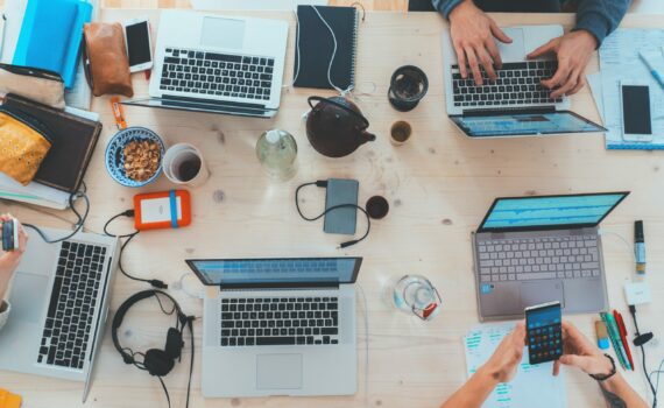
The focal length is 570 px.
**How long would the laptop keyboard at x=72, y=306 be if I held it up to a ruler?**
The estimated length of the laptop keyboard at x=72, y=306 is 0.9ft.

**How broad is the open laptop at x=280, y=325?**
Width-wise, the open laptop at x=280, y=325 comes in at 1.1ft.

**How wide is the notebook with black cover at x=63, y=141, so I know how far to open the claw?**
The real-world width of the notebook with black cover at x=63, y=141 is close to 0.7ft.

